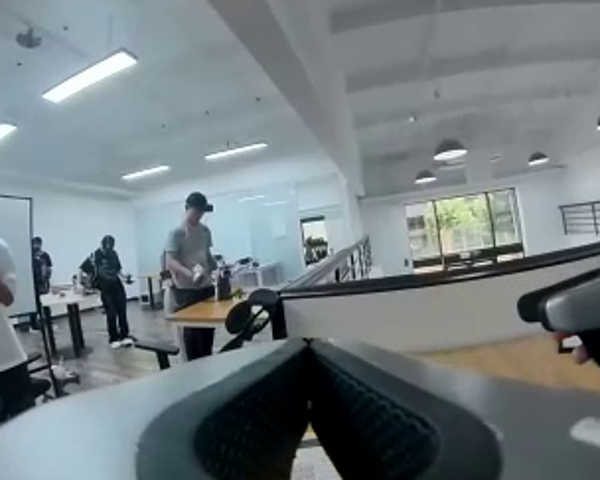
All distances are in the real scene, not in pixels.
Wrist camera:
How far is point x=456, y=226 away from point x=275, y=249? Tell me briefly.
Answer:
Between point x=456, y=226 and point x=275, y=249, the distance is 424 cm.
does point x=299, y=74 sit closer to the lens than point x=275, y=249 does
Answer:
yep
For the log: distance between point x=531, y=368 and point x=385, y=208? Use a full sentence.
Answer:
Point x=385, y=208 lies at a distance from point x=531, y=368 of about 632 cm.
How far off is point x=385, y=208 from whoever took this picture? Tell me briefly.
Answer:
Point x=385, y=208 sits 679 cm from the camera.
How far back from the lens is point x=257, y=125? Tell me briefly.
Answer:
The depth of point x=257, y=125 is 590 cm.
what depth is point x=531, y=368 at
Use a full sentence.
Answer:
The estimated depth of point x=531, y=368 from the camera is 72 cm.
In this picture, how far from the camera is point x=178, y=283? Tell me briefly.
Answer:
From the lens, point x=178, y=283 is about 255 cm away.
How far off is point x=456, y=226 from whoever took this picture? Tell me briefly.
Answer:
From the lens, point x=456, y=226 is about 646 cm away.
